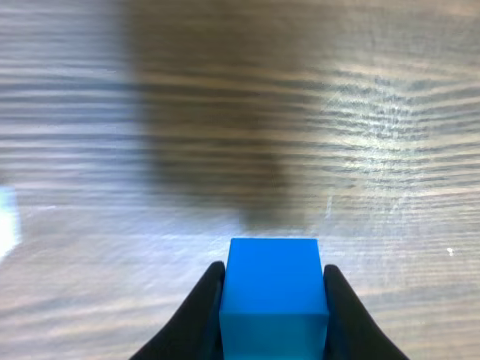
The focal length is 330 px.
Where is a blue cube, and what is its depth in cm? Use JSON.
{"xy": [274, 311], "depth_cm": 7.5}
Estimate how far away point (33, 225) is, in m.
0.121
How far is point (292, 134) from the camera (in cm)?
10.7
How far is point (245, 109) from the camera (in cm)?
10.2
